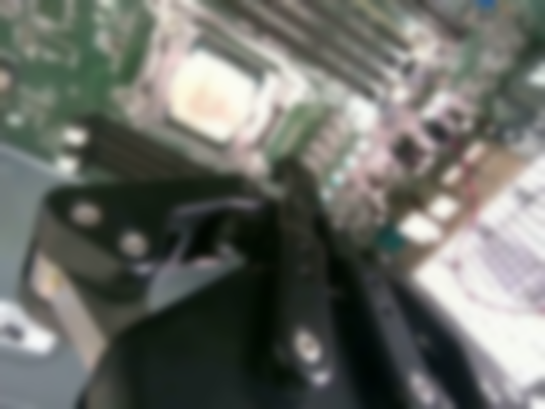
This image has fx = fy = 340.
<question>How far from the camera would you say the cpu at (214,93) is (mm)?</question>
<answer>190 millimeters</answer>
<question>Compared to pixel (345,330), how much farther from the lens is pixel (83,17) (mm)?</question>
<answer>94 millimeters</answer>
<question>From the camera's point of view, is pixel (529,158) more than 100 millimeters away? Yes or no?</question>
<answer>Yes</answer>
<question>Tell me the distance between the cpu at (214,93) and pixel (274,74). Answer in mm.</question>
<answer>36 millimeters</answer>
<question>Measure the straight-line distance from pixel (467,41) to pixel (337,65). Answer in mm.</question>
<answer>72 millimeters</answer>
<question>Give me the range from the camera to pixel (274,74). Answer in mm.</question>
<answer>187 millimeters</answer>
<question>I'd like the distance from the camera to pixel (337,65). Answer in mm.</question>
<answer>189 millimeters</answer>
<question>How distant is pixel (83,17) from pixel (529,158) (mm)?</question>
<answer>252 millimeters</answer>
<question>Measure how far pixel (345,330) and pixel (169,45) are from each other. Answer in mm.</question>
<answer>167 millimeters</answer>
